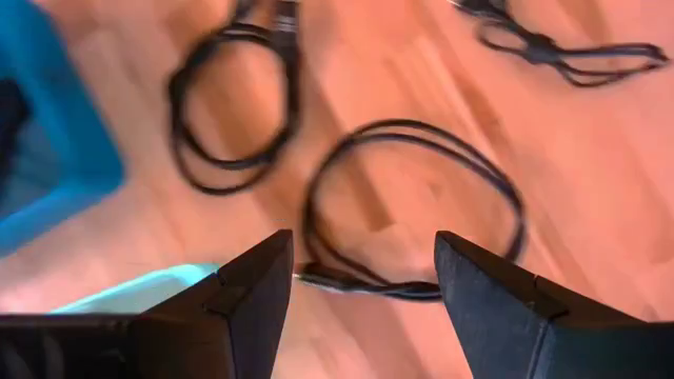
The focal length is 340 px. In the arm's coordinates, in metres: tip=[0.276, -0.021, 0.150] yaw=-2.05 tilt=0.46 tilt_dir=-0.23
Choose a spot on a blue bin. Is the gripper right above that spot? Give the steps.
Blue bin: at (66, 164)
Where the gripper would land: (378, 237)
Error right in the image ≈ -0.190 m
Error up in the image ≈ 0.047 m
Image right, in the arm's axes = (cos(yaw), sin(yaw)) = (cos(-2.05), sin(-2.05)) = (-0.461, -0.887)
Image up, in the arm's axes = (-sin(yaw), cos(yaw)) = (0.887, -0.461)
Move = error right × image right + error up × image up = -0.190 × (-0.461, -0.887) + 0.047 × (0.887, -0.461) = (0.129, 0.147) m
New position = tip + move = (0.276, -0.021) + (0.129, 0.147) = (0.405, 0.126) m
Distance to move = √(0.129² + 0.147²) = 0.196 m
Lined up (within 0.02 m)? 0.196 ≥ 0.02, so no
